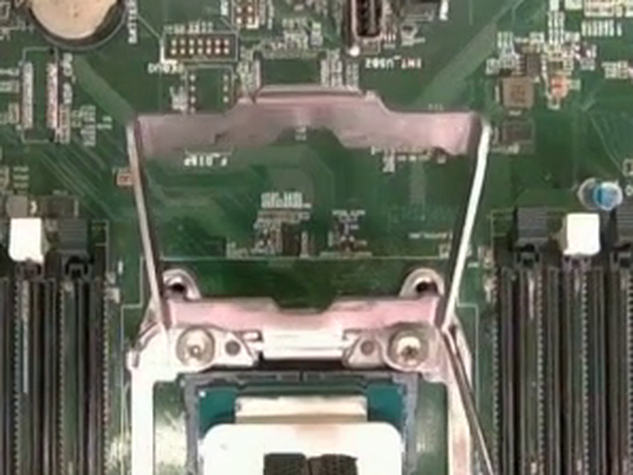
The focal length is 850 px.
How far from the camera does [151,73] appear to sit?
0.615 ft

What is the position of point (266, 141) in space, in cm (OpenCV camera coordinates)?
(-1.1, -2.2, 18.9)

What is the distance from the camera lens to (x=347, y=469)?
0.155m

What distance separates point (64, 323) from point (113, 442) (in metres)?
0.029

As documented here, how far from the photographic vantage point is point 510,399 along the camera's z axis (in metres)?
0.193

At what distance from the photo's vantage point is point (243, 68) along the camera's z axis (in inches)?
7.42

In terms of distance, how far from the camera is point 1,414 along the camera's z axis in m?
0.188

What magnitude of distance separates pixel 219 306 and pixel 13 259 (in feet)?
0.148

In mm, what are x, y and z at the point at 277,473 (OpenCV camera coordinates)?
(-7, 42, 153)

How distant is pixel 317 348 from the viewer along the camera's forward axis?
0.611ft

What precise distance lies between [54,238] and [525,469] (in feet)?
0.376

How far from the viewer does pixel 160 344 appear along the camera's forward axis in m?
0.187

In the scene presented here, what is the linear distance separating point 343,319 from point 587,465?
63 millimetres

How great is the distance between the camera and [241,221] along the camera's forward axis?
0.190m

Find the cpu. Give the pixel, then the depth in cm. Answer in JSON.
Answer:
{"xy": [234, 463], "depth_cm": 18.3}
